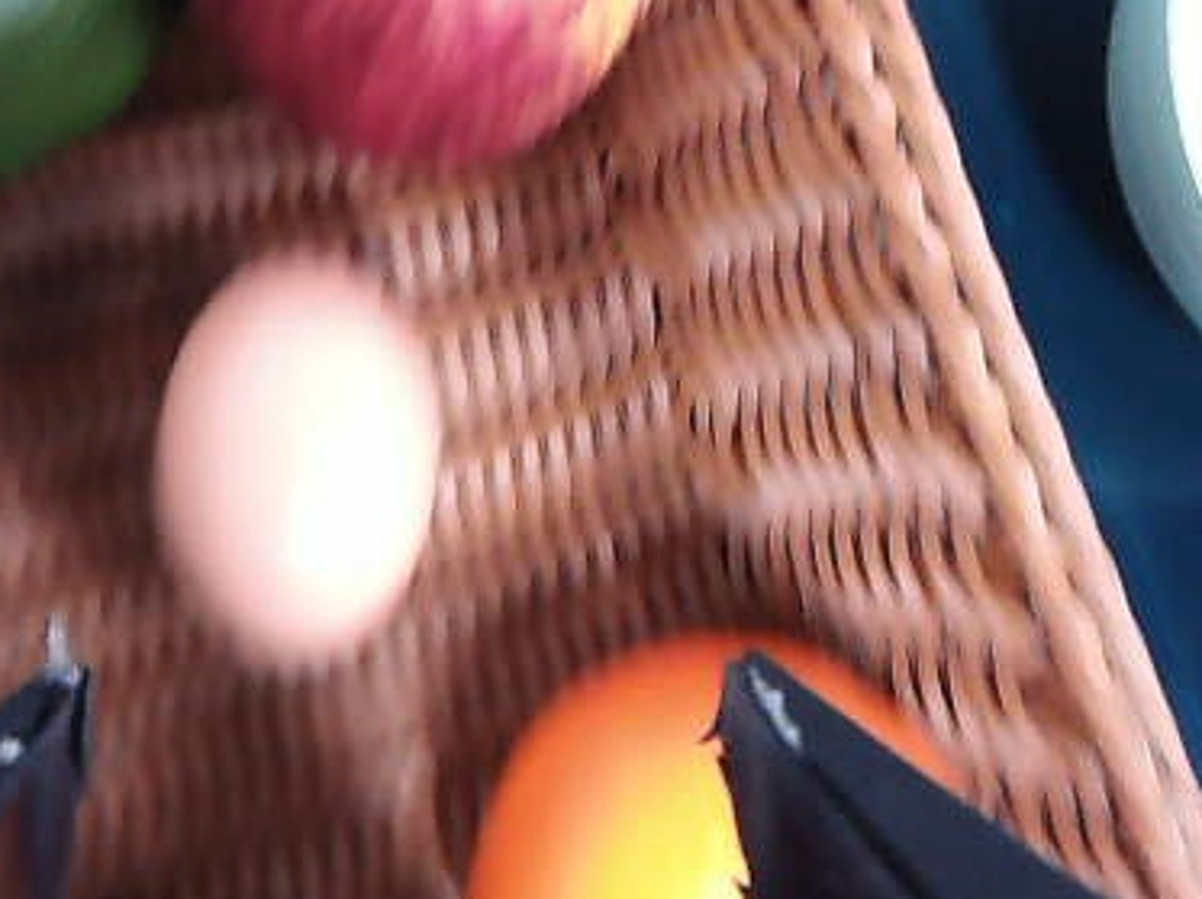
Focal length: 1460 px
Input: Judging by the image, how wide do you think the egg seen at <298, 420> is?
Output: 0.043 m
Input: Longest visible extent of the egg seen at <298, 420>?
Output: 0.063 m
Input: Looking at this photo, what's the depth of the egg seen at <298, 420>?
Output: 0.211 m
